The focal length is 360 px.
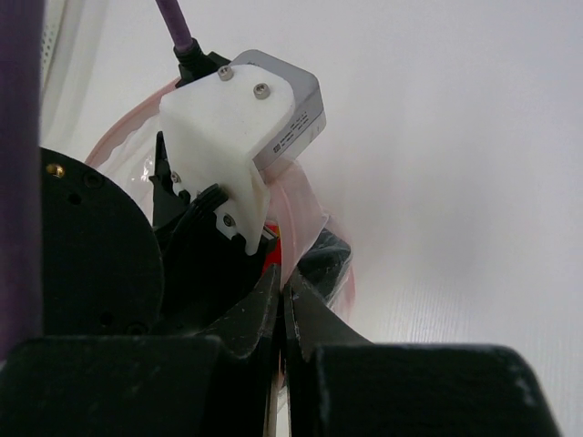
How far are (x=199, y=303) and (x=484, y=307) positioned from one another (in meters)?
0.317

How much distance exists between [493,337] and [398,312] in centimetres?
9.4

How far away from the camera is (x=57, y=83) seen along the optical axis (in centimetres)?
49.7

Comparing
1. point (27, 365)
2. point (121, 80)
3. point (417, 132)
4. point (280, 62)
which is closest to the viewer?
point (27, 365)

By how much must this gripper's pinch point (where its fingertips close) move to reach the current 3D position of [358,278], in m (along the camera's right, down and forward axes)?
(0.076, 0.041, 0.237)

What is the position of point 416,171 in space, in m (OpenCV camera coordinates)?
(0.140, -0.056, 0.397)

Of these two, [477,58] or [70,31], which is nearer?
[477,58]

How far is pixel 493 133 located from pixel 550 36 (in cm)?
13.8

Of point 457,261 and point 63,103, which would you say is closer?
point 457,261

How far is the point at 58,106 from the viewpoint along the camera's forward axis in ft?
1.607

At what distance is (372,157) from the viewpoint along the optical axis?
408 millimetres

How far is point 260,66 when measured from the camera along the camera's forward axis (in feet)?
0.439

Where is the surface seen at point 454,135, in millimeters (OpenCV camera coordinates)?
(183, -97, 399)

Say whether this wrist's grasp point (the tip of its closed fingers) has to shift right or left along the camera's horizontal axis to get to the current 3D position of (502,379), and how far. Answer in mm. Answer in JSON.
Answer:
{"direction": "right", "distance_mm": 23}

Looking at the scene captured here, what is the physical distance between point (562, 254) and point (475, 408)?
0.419m

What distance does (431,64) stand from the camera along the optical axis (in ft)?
1.379

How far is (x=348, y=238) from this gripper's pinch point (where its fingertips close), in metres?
0.253

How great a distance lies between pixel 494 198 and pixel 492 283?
0.295 feet

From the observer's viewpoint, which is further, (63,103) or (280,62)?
(63,103)

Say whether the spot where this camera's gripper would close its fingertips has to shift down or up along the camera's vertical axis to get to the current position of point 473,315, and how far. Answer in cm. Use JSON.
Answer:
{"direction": "down", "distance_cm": 7.5}

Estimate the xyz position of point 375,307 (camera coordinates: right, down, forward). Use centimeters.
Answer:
(9.0, 9.1, 37.9)

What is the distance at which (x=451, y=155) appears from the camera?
395mm

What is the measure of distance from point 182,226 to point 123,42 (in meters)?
0.469

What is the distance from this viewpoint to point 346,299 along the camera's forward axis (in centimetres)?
38.4

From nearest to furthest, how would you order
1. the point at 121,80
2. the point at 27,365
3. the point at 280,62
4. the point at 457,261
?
1. the point at 27,365
2. the point at 280,62
3. the point at 457,261
4. the point at 121,80

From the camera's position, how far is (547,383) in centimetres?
33.9

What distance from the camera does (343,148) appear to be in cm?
41.5
